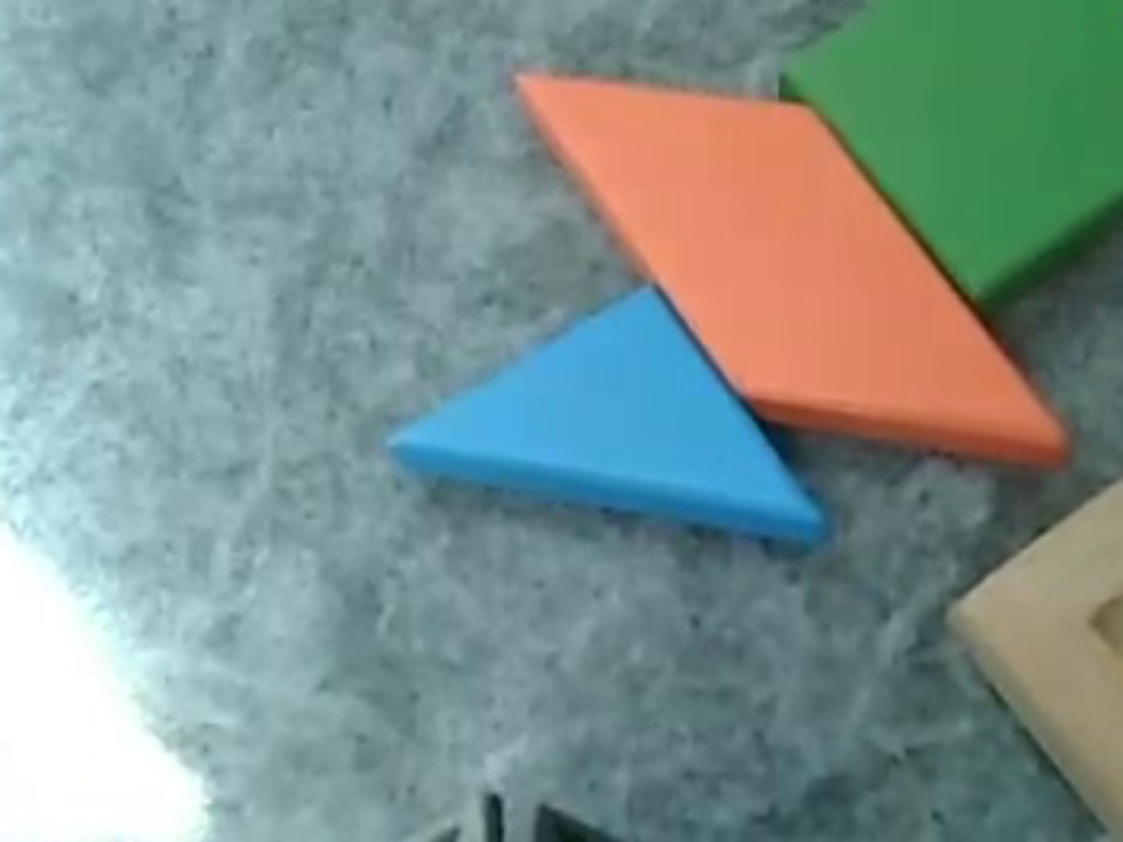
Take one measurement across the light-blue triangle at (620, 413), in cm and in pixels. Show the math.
Actual size ≈ 2.2 cm
Opposite edges: (603, 510), (642, 290)
Size in the image = √((642 − 603)² + (510 − 290)²) = 223 px
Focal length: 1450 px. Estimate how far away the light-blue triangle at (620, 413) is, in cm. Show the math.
Depth = focal length × actual size / size in the image = 1450 × 2.2 / 223 = 14.3 cm
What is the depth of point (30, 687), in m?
0.143
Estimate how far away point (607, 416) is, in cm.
13.9
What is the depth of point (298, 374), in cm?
14.9
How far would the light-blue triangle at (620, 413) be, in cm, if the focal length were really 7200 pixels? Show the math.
Depth = focal length × actual size / size in the image = 7200 × 2.2 / 223 = 71.0 cm
